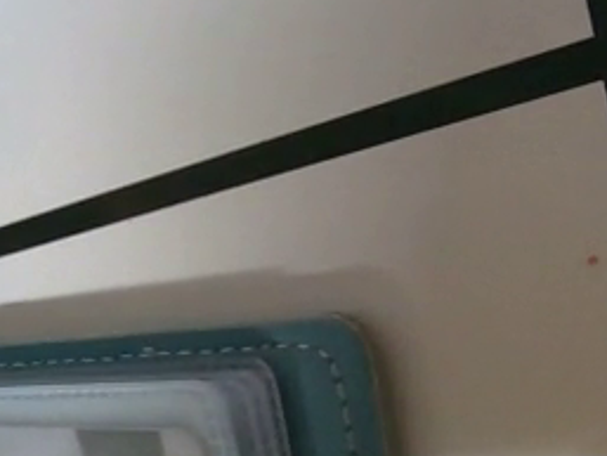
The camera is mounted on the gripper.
Input: How far from the camera would you say the point at 258,124 is in mm? No need to be exact.
Output: 105
Input: Estimate depth: the point at 565,86. I need it in mm. No need to be exact.
Output: 89
Input: What depth does the camera see the point at 553,72 at in mm? No need to be exact.
Output: 89
Input: The point at 386,206 is less than 200 mm from camera, true?
Output: yes
